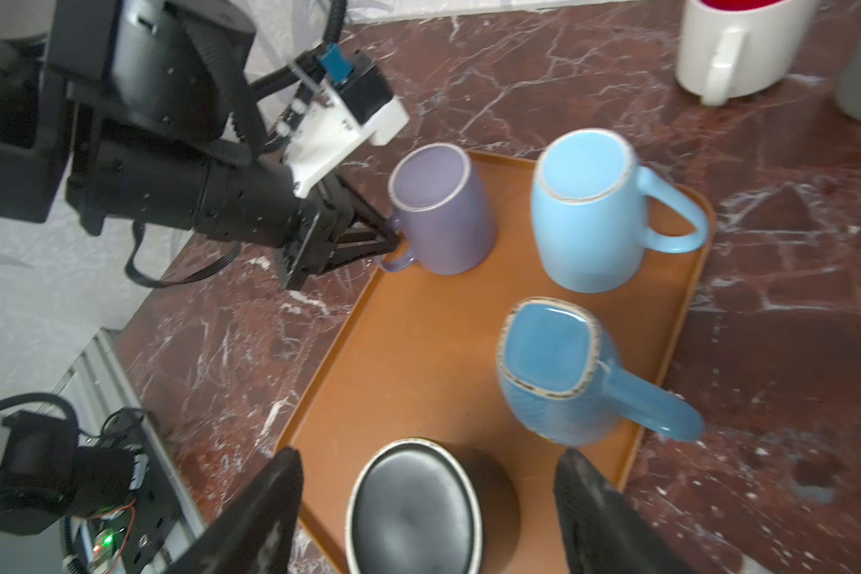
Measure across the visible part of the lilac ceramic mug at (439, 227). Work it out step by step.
Actual span ≈ 11.4 cm
Opposite edges: (435, 273), (449, 143)
Apparent span = √((449 - 435)² + (273 - 143)²) = 131 px
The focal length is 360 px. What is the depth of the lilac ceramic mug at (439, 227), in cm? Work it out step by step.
Distance from the camera = focal length × actual span / apparent span = 360 × 11.4 / 131 = 31.3 cm
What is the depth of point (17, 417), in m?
0.334
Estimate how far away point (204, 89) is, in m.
0.174
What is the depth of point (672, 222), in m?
0.290
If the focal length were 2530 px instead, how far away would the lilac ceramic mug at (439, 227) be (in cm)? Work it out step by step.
Distance from the camera = focal length × actual span / apparent span = 2530 × 11.4 / 131 = 220.2 cm
